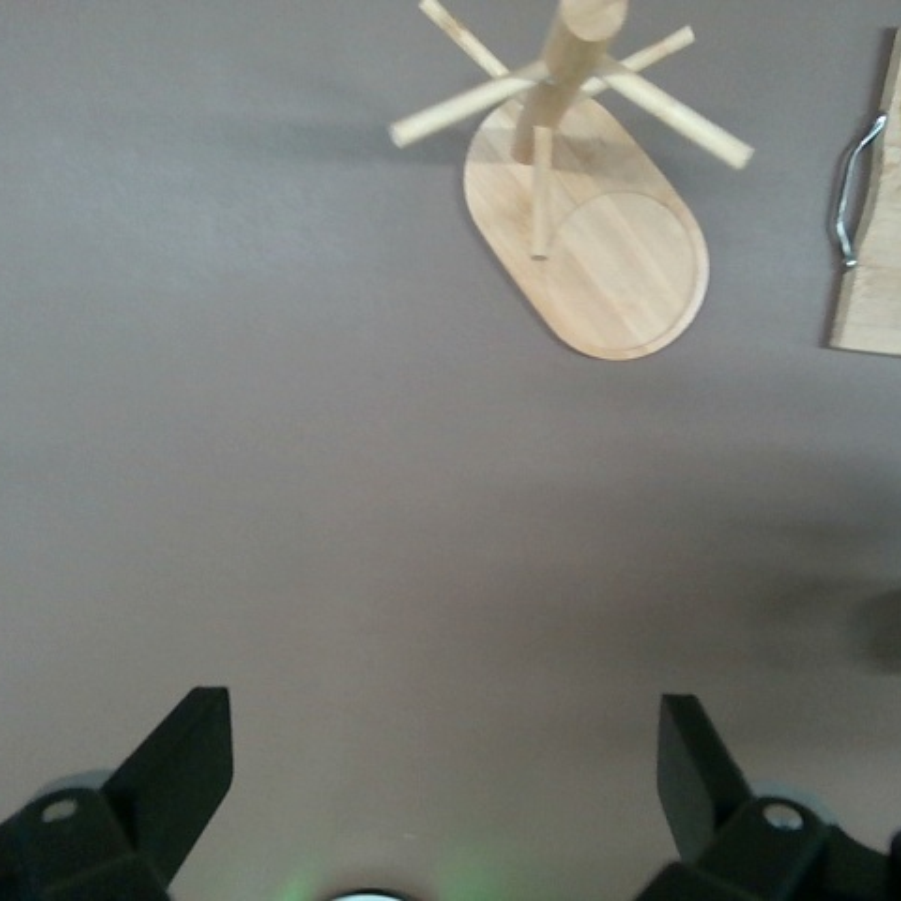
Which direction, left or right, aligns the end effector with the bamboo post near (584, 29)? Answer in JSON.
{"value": "right"}
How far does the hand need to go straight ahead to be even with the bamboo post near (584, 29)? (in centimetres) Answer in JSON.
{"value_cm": 12.9}
